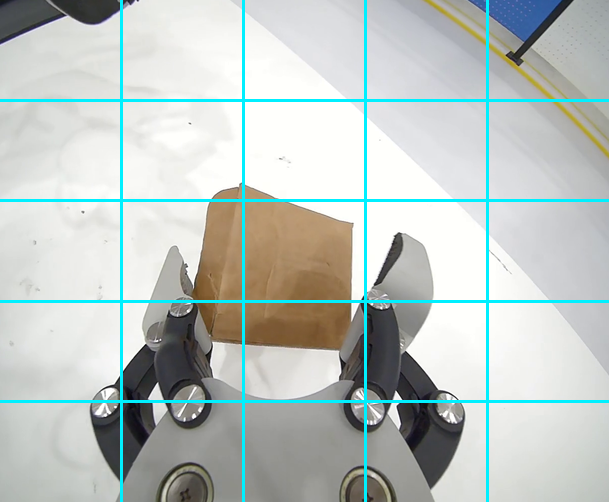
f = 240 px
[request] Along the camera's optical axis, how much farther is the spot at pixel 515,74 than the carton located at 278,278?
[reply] about 151.6 centimetres
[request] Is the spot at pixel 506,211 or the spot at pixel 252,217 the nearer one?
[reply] the spot at pixel 252,217
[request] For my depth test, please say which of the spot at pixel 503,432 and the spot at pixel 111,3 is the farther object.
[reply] the spot at pixel 503,432
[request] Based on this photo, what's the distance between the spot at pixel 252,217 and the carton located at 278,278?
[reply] about 3.3 centimetres
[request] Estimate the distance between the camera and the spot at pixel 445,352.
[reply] about 23.6 centimetres
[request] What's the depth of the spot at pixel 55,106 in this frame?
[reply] about 22.8 centimetres
